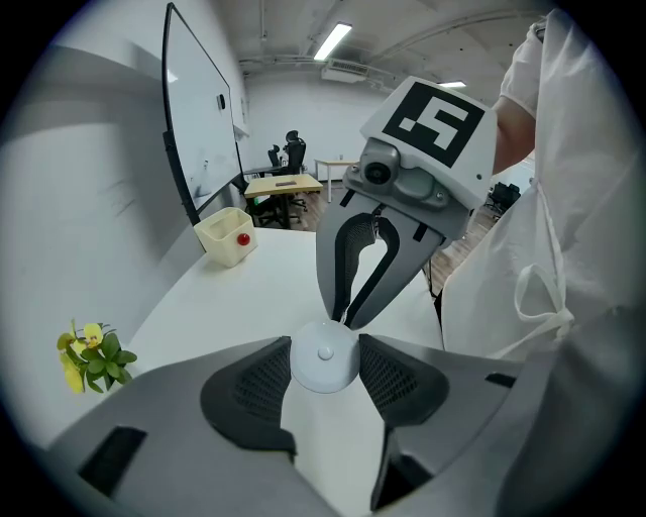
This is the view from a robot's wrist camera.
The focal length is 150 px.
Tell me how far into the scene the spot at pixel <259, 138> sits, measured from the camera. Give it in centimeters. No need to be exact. 311 cm
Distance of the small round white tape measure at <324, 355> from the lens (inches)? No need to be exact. 3 in
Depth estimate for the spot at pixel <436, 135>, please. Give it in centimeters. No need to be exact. 8 cm
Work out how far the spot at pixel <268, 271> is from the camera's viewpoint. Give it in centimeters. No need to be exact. 34 cm
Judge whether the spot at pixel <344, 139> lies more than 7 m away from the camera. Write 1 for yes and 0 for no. 0
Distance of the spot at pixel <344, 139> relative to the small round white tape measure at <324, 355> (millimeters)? 4886 mm
